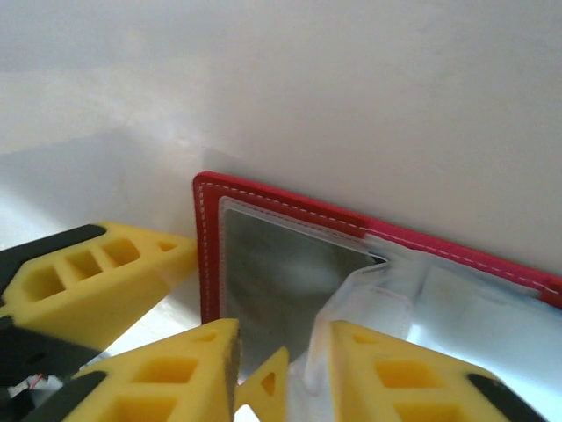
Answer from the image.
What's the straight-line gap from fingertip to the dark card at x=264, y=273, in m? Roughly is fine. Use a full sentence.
The distance from the fingertips to the dark card at x=264, y=273 is 0.03 m.

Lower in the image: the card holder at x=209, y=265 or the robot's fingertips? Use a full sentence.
The robot's fingertips are lower in the image.

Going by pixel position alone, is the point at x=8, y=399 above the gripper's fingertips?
No.

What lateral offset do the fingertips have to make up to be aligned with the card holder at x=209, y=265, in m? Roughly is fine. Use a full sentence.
Measured sideways from the fingers, the position of the card holder at x=209, y=265 is 0.03 m left.

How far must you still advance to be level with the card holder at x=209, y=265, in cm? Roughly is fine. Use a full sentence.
Along where the gripper points, the separation between its tips and the card holder at x=209, y=265 is 4 cm.

